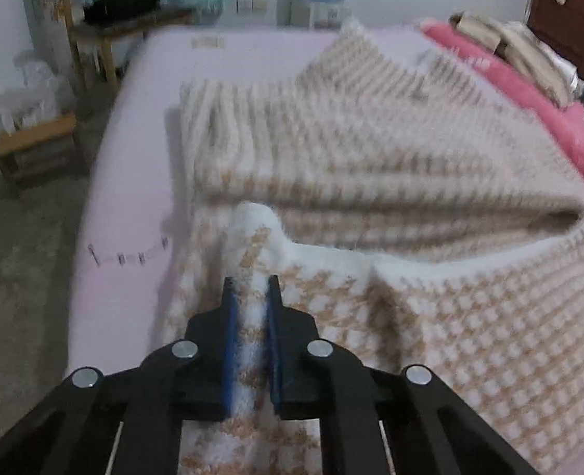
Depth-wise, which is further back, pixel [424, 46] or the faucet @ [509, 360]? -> not in the image
Which would the camera see as farther away: pixel [360, 191] or the large tan-and-white houndstooth fleece garment @ [374, 152]? -> the large tan-and-white houndstooth fleece garment @ [374, 152]
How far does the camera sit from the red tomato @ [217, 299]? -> not found
